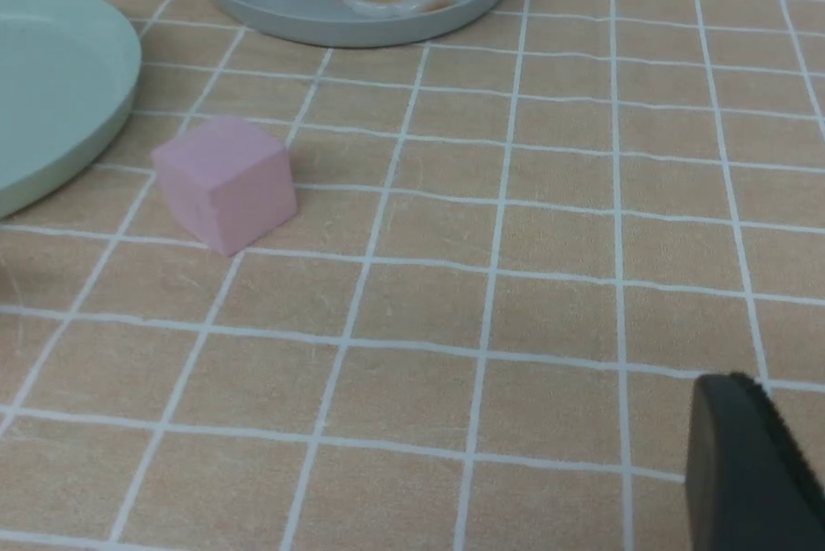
Moving the pink cube seen at (223, 166) horizontally to reach the plate seen at (7, 51): right or left?
=> left
Is the pink cube seen at (223, 166) more than 3.6 centimetres wide from edge to edge? (Y/N)
=> Y
From the plate seen at (7, 51), is the pink cube seen at (223, 166) down or up in the frame?
=> down
